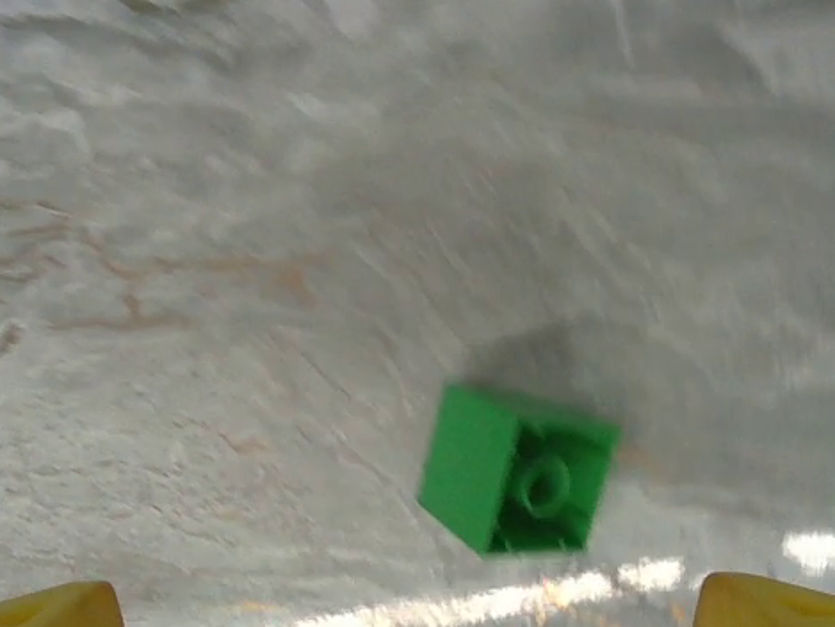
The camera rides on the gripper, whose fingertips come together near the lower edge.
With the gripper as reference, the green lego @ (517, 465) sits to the right.
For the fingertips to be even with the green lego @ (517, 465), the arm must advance 6.0 cm.
